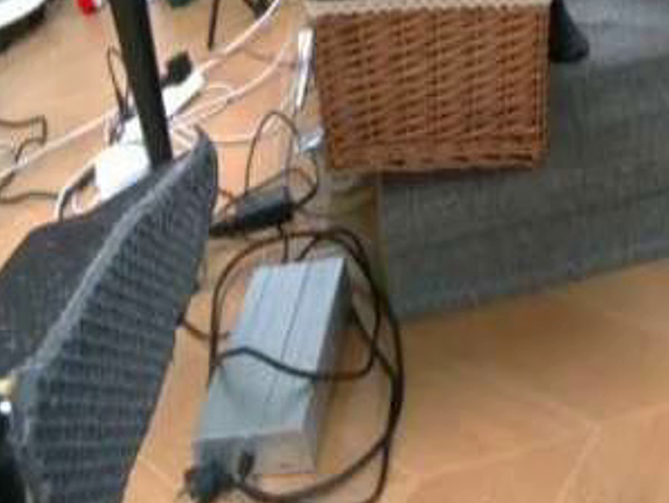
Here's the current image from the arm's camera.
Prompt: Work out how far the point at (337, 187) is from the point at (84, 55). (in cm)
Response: about 116.4 cm

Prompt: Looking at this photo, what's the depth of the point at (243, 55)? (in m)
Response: about 1.847 m

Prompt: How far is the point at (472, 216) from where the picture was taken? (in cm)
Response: about 91.6 cm

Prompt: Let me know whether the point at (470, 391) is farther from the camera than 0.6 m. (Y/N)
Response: Y

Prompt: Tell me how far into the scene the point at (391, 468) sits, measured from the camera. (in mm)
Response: about 818 mm

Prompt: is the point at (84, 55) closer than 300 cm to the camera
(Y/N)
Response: Y

